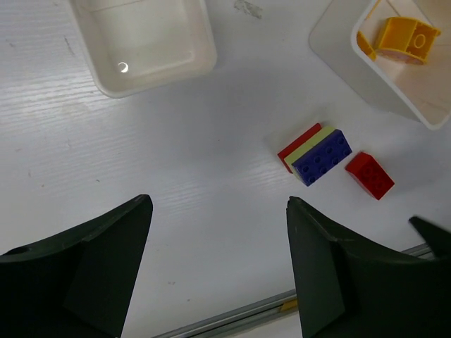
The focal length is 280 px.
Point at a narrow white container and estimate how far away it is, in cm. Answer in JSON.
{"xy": [141, 45], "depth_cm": 26.1}
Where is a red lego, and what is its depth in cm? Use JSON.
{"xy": [309, 134], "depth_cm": 33.2}
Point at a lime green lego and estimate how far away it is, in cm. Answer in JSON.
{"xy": [326, 130], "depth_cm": 31.2}
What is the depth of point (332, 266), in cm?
7.9
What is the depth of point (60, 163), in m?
0.282
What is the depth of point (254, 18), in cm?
27.9
